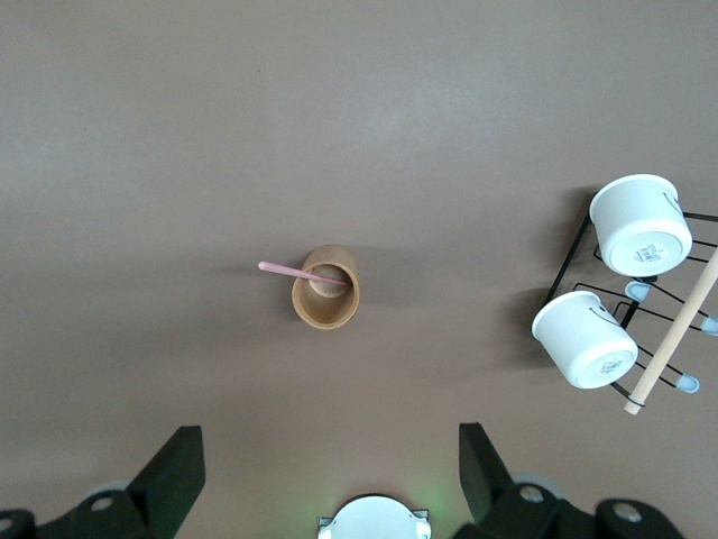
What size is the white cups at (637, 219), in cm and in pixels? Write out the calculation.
True span ≈ 12.1 cm
Edges: (623, 177), (656, 275)
Span in pixels = √((656 − 623)² + (275 − 177)²) = 103 px
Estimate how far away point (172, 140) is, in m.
0.581
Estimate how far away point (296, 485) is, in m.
0.710
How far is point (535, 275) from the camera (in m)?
0.632
